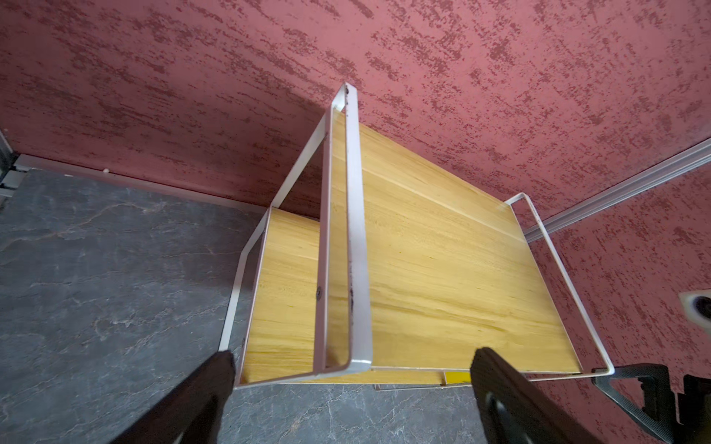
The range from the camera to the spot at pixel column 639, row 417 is 10 inches.
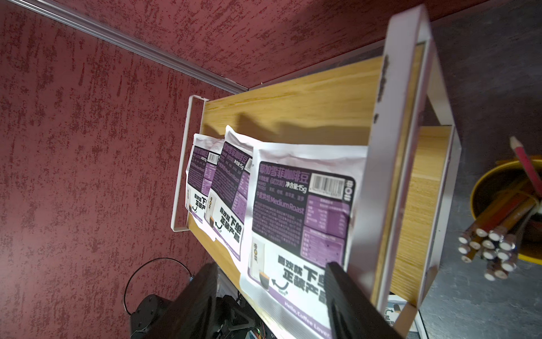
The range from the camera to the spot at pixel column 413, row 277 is 9 inches.
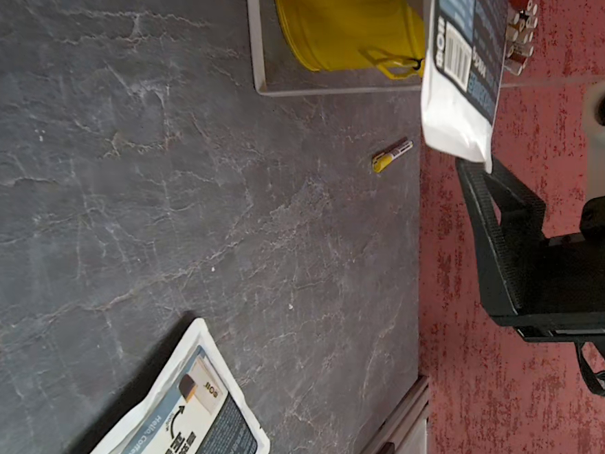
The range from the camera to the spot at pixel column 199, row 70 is 12 inches.
